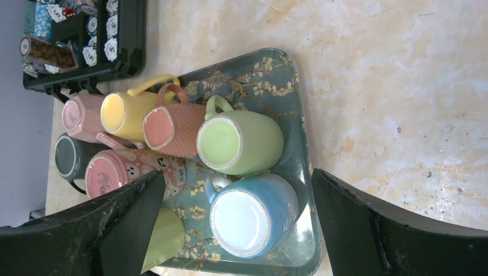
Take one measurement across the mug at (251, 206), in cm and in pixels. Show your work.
True size ≈ 8.5 cm
Edges: (251, 176), (252, 257)
Apparent size = √((252 - 251)² + (257 - 176)²) = 81 px
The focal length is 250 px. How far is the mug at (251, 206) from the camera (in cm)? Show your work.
Depth = focal length · true size / apparent size = 250 · 8.5 / 81 = 26.2 cm
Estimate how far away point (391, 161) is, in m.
0.28
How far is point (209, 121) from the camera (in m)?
0.27
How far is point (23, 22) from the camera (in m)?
0.58
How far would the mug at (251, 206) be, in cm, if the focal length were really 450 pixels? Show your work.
Depth = focal length · true size / apparent size = 450 · 8.5 / 81 = 47.2 cm
